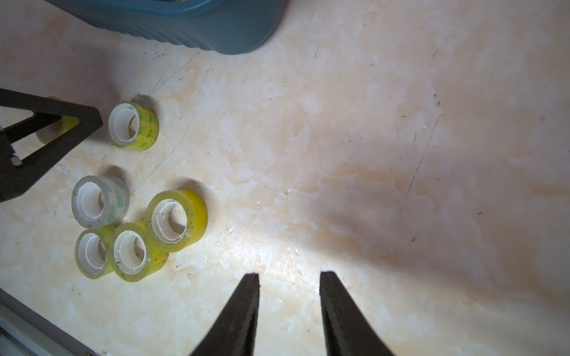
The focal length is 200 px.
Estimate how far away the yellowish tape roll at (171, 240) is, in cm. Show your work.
Physical span ≈ 5.1 cm
Opposite edges: (148, 230), (206, 207)
Apparent span = √((206 − 148)² + (230 − 207)²) = 62 px
Distance from the camera = focal length × physical span ÷ apparent span = 200 × 5.1 ÷ 62 = 16.5 cm
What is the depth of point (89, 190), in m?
0.19
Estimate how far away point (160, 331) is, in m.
0.19
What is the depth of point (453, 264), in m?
0.14
